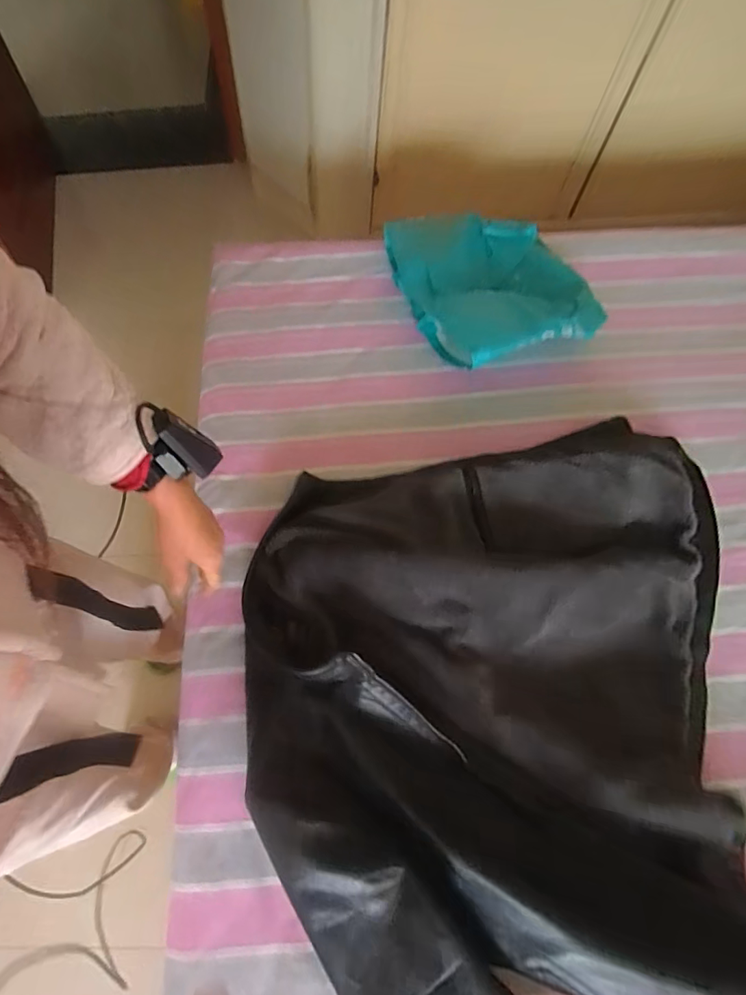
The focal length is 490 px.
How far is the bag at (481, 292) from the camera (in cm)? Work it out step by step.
Edge pixels: (400, 292), (592, 292)
True span ≈ 36.7 cm
Apparent span = 592 - 400 = 192 px
Depth = focal length · true span / apparent span = 490 · 36.7 / 192 = 93.7 cm
